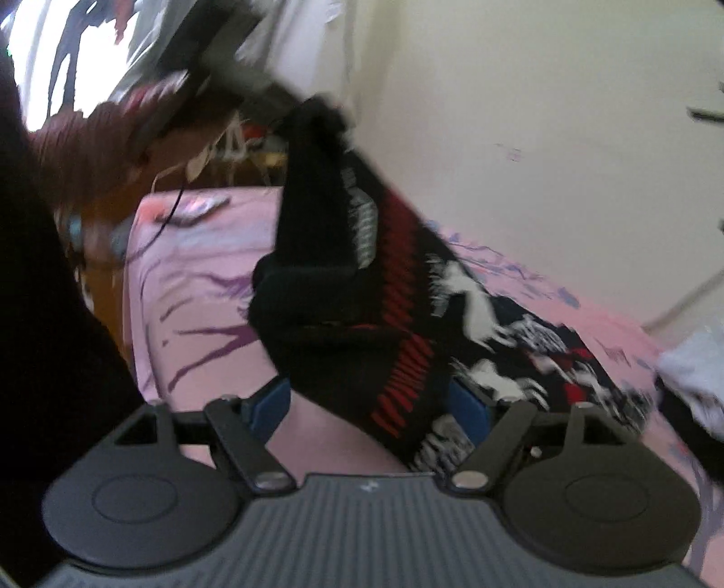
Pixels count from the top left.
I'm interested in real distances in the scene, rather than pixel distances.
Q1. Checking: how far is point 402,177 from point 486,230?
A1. 264 millimeters

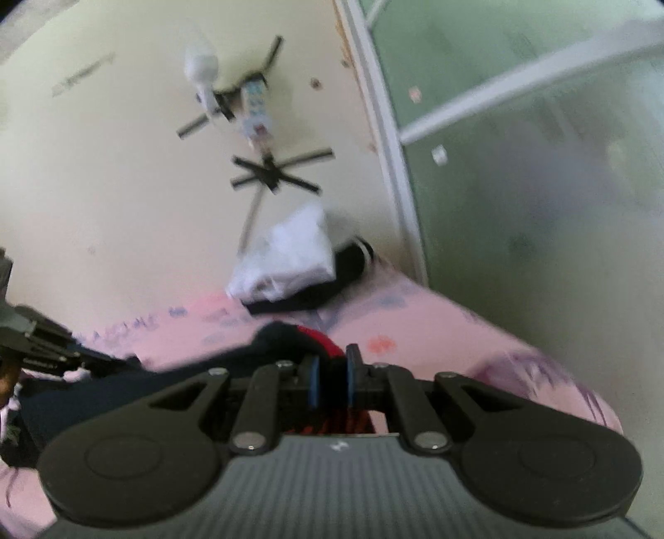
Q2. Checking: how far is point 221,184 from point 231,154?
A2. 66 millimeters

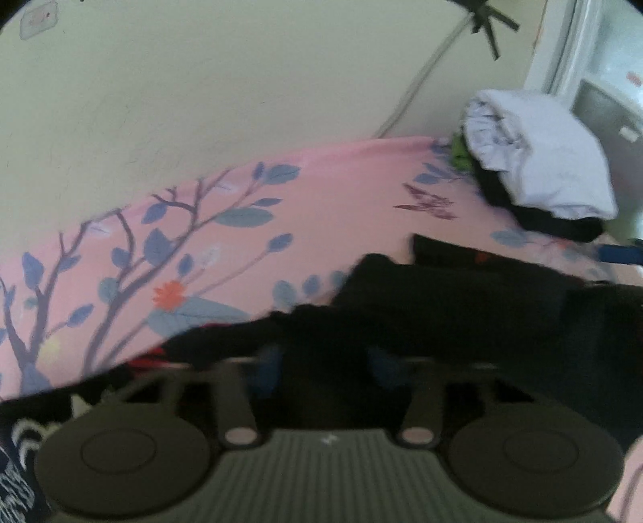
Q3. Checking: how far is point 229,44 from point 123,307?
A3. 237 millimeters

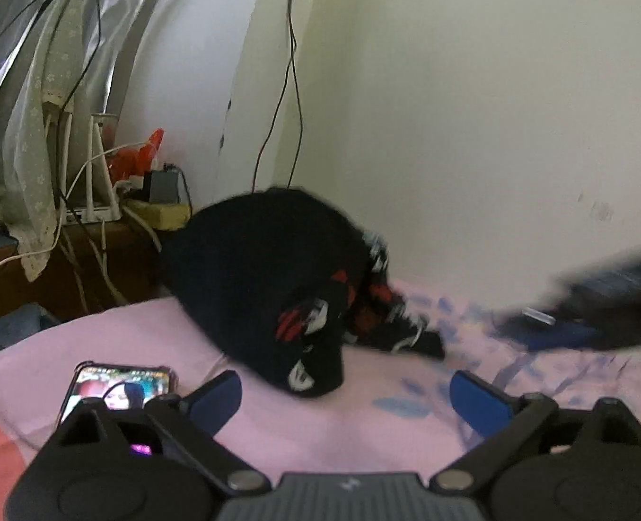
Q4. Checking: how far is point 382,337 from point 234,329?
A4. 151 millimeters

